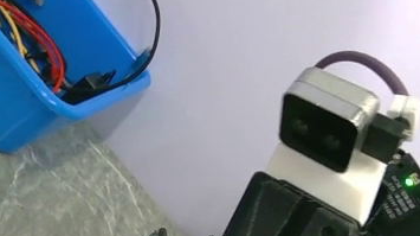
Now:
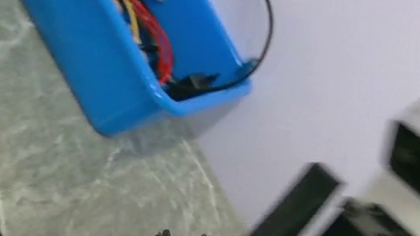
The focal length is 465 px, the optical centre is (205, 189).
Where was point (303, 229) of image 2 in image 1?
moved
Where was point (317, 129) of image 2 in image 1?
[223, 110]
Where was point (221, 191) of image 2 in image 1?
[141, 188]
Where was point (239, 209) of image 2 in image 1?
[162, 202]
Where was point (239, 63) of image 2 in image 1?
[133, 56]
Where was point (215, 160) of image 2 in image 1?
[129, 158]
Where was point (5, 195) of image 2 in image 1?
out of view
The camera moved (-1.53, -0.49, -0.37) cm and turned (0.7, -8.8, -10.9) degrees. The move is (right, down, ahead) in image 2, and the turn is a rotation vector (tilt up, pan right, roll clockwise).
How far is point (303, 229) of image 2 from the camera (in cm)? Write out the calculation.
In image 1: it moved, so can't triangulate
Depth by eye ≈ 24.6 cm
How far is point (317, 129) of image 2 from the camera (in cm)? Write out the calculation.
In image 1: (223, 110)
Lens distortion: small
With the camera's turn undone = (223, 110) rotated by (-0.7, 8.8, 10.9) degrees = (309, 126)
Disparity in x = 309 - 317 = -8 px, too small to triangulate
Depth by eye ≈ 75.2 cm
